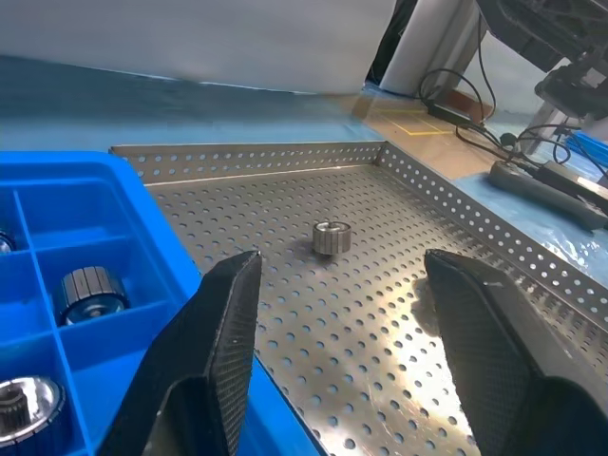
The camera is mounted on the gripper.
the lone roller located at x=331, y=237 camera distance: 0.32m
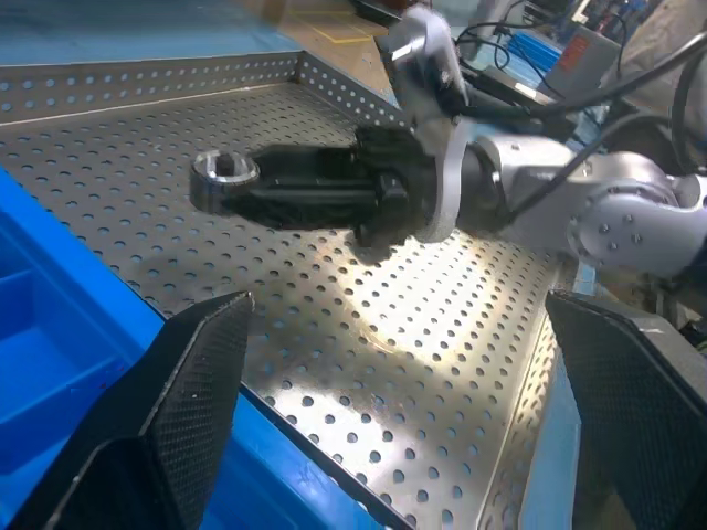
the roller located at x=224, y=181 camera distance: 0.20m
